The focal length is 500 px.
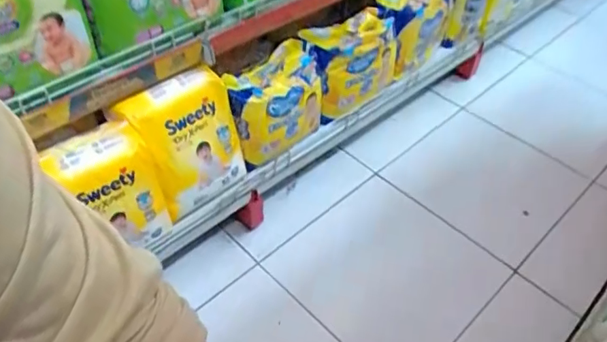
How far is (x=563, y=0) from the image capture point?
1967mm

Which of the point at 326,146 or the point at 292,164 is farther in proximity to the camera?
the point at 326,146

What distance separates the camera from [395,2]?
3.789 feet

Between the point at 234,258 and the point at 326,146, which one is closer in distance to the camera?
the point at 234,258

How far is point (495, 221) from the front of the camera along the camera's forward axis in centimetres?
134.9

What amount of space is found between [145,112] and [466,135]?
95.2 centimetres

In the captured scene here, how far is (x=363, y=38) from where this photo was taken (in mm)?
1082

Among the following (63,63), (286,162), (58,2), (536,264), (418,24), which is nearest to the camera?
(58,2)

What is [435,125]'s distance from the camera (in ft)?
4.85

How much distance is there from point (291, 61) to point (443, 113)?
0.64m

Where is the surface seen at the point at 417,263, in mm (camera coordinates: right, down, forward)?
(305, 249, 1344)

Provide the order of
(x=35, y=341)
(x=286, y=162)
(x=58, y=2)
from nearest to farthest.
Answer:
1. (x=35, y=341)
2. (x=58, y=2)
3. (x=286, y=162)

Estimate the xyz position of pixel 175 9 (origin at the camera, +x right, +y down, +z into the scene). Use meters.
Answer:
(-0.199, -0.250, 0.781)

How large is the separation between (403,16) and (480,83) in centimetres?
59.7

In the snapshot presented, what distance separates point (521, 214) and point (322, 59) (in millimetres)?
692

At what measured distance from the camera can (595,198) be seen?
48.35 inches

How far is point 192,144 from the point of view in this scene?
891 millimetres

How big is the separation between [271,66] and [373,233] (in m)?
0.58

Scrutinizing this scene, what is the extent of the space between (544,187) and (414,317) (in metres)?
0.49

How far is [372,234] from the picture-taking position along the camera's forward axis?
1.37m

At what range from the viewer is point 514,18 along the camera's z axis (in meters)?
1.81

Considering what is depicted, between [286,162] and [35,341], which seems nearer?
[35,341]

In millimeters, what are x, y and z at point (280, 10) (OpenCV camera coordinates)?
(-41, -281, 882)
